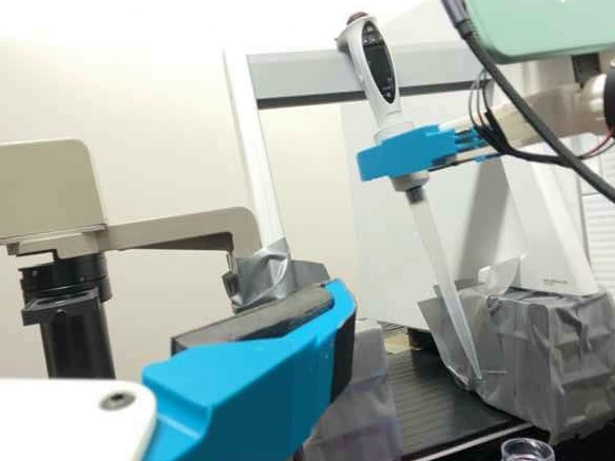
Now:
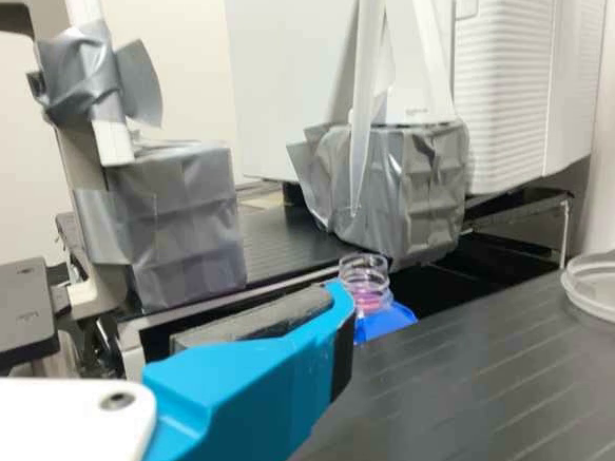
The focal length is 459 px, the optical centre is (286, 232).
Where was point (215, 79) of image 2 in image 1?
[328, 217]
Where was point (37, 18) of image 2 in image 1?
[237, 241]
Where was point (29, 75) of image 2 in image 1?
[224, 277]
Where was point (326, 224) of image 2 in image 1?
[465, 382]
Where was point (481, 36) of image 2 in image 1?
[610, 210]
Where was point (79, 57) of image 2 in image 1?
[268, 269]
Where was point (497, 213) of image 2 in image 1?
out of view
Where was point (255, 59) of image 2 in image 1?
[378, 218]
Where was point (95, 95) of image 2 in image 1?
[279, 298]
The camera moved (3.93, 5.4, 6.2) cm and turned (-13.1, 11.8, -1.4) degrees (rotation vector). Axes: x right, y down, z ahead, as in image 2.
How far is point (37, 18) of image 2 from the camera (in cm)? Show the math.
In image 1: (237, 241)
Lens distortion: small
Without the rotation = (237, 241) rotated by (13.1, -11.8, 1.4) degrees = (136, 130)
Parallax in y = 130 − 18 = 112 px
Pixels from centre = 130 − 232 = -102 px
Depth = (focal length × move down − pixels from centre × move ahead) / parallax = (459 × 5.4 − (-102) × 6.2) / 112 = (2478.6 − (-632.4)) / 112 = 3111 / 112 = 27.8 cm
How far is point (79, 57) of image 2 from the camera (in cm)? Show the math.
In image 1: (268, 269)
Lens distortion: small
Without the rotation = (268, 269) rotated by (13.1, -11.8, 1.4) degrees = (171, 161)
Parallax in y = 161 − 57 = 104 px
Pixels from centre = 161 − 232 = -71 px
Depth = (focal length × move down − pixels from centre × move ahead) / parallax = (459 × 5.4 − (-71) × 6.2) / 104 = (2478.6 − (-440.2)) / 104 = 2918.8 / 104 = 28.1 cm
